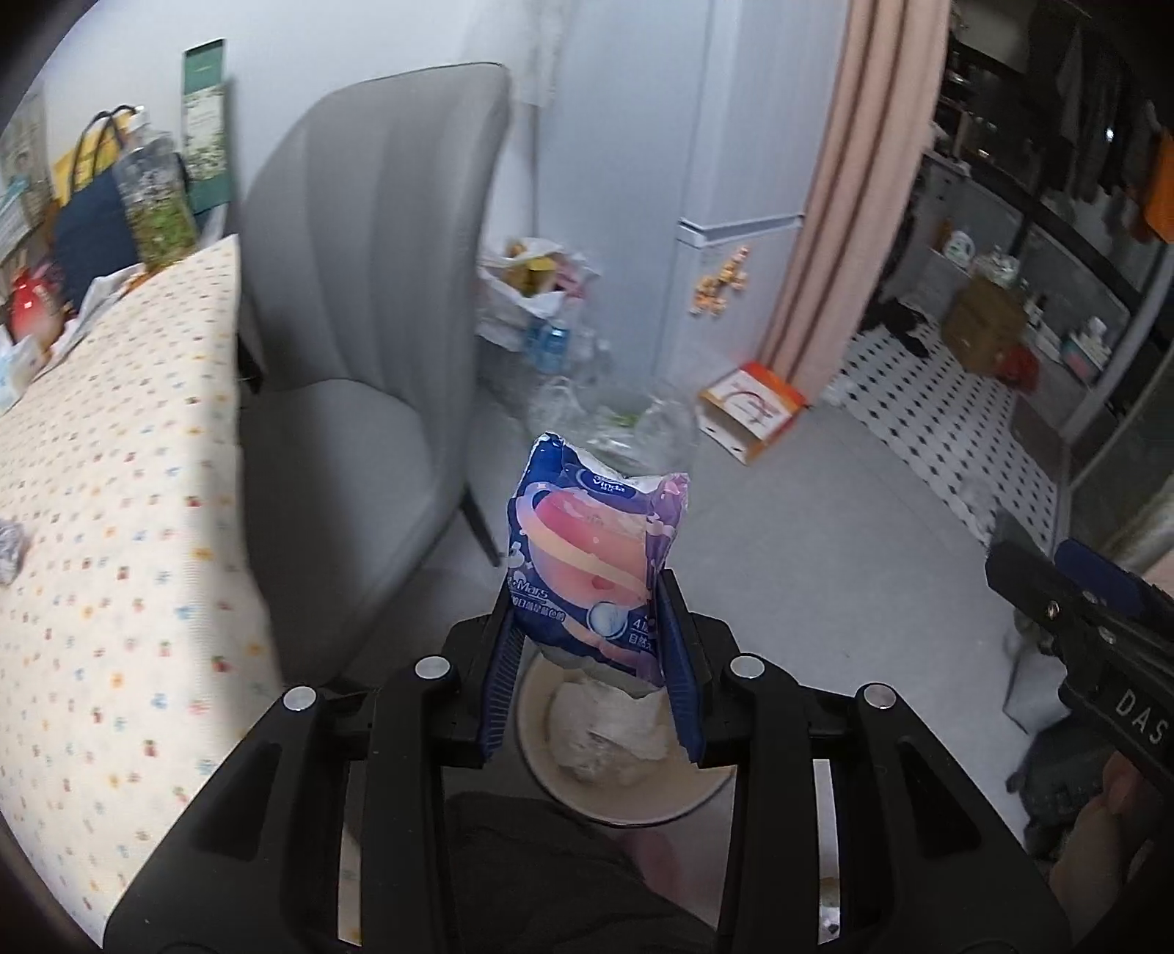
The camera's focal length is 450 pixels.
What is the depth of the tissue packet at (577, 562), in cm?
11.2
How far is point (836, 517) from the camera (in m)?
1.058
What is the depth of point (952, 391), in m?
1.505
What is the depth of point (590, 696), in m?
0.593
